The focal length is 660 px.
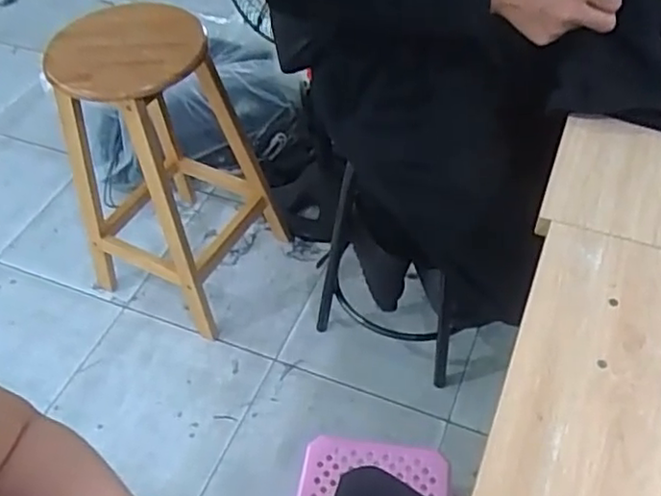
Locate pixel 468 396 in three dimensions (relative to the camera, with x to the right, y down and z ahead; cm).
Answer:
(28.8, 30.9, 136.6)

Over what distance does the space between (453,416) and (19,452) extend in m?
1.083

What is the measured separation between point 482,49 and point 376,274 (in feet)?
2.005

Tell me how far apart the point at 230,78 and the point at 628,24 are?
1.118 meters

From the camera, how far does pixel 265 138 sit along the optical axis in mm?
1738

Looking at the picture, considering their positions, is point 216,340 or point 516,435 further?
point 216,340

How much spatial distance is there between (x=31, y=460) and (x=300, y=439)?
1022 millimetres

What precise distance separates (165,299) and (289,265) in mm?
303

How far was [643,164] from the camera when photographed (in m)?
0.684

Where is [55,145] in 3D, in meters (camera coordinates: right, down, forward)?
(-0.751, -0.280, 1.815)

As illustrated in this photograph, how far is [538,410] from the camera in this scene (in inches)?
20.38

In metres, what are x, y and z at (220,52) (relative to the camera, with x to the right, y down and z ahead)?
(-0.308, -0.548, 1.843)

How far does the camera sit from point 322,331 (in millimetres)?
1470

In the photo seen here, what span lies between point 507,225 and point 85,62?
0.746 meters

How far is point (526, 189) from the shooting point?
824 mm

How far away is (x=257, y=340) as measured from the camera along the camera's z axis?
1474 millimetres

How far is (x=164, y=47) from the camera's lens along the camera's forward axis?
3.693 ft

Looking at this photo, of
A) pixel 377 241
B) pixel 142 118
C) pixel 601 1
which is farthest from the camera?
pixel 377 241

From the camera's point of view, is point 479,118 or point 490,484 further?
point 479,118

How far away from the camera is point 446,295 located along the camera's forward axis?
49.58 inches

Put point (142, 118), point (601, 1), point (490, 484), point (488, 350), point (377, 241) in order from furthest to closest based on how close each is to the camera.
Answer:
1. point (488, 350)
2. point (377, 241)
3. point (142, 118)
4. point (601, 1)
5. point (490, 484)

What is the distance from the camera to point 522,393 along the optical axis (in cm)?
52.5

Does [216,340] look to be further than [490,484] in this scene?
Yes
